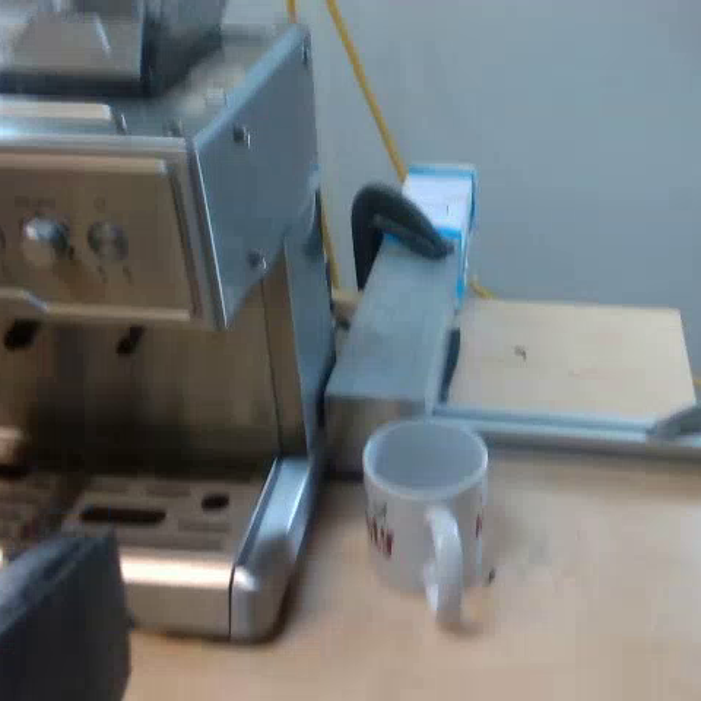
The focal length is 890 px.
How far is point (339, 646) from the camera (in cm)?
56.5
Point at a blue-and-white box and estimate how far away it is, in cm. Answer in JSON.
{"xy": [446, 197], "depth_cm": 99.2}
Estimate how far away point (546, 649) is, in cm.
56.4
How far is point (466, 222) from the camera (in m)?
0.946
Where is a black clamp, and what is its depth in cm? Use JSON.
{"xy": [397, 219], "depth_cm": 87.5}
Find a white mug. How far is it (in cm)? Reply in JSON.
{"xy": [419, 495], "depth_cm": 54.6}
